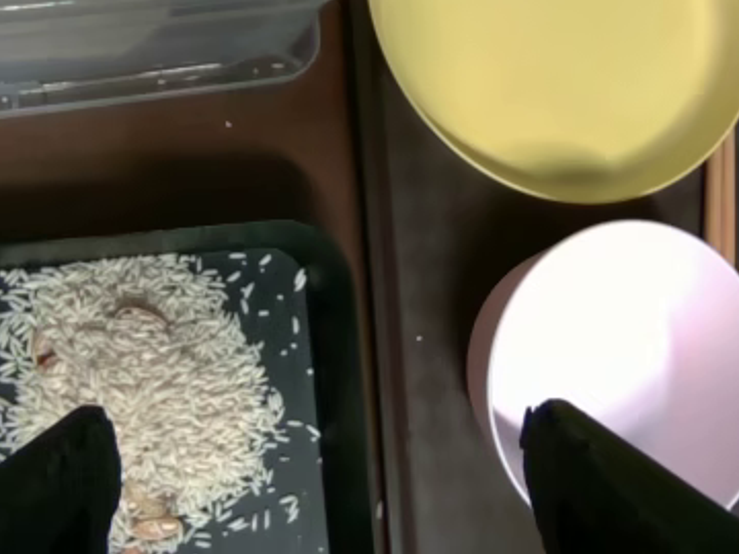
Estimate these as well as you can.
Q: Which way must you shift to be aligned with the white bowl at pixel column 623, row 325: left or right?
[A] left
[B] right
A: B
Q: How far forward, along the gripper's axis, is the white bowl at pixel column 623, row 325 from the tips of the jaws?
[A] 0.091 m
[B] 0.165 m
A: B
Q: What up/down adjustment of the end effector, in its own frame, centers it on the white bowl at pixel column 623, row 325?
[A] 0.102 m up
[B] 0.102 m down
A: B
